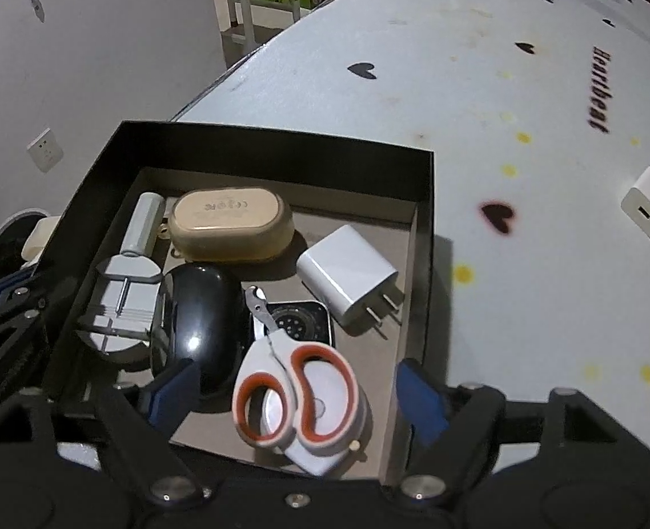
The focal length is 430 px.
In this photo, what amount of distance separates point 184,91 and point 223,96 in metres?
1.068

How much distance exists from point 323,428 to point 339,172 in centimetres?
14.3

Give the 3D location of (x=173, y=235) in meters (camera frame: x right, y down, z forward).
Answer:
(-0.086, -0.017, 0.232)

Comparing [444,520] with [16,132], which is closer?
[444,520]

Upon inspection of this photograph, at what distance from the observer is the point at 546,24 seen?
458 mm

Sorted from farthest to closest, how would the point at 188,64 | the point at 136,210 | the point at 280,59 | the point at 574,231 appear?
the point at 188,64
the point at 280,59
the point at 574,231
the point at 136,210

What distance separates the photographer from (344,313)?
8.62 inches

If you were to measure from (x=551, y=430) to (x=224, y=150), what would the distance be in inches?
8.97

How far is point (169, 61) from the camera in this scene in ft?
3.740

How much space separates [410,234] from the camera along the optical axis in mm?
265

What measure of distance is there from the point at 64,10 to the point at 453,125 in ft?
3.146

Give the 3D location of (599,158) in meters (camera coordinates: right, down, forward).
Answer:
(0.252, -0.095, 0.321)

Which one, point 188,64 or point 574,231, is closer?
point 574,231

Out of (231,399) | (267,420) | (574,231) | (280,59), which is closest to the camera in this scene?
(267,420)

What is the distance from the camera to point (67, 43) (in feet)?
2.608

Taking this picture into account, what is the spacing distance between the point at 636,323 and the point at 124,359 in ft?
1.091

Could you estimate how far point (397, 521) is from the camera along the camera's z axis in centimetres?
5.0

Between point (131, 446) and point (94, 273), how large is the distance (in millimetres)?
201

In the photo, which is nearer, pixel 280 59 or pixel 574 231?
pixel 574 231

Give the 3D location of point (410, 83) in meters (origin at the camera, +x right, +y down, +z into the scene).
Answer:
(0.081, -0.165, 0.362)

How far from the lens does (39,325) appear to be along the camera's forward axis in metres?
0.141

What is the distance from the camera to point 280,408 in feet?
0.644

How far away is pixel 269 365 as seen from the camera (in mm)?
204
